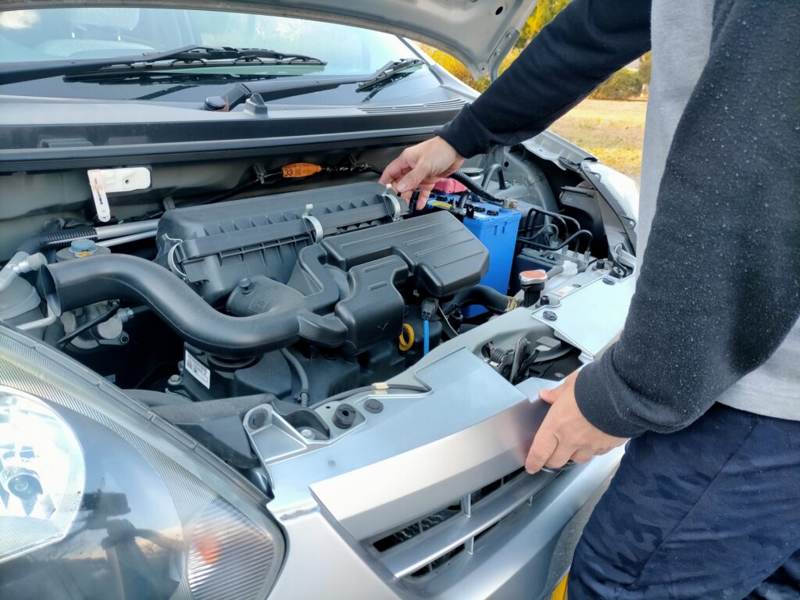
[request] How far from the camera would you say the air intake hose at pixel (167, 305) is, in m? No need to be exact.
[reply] The air intake hose at pixel (167, 305) sits about 0.81m away.
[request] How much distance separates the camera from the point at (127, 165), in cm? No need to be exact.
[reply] Around 94cm.
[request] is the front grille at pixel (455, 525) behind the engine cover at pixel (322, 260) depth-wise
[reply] No.
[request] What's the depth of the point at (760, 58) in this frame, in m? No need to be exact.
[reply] Roughly 0.53m.
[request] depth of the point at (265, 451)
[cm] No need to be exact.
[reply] Estimated at 68cm.
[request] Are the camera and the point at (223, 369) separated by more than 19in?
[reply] Yes.
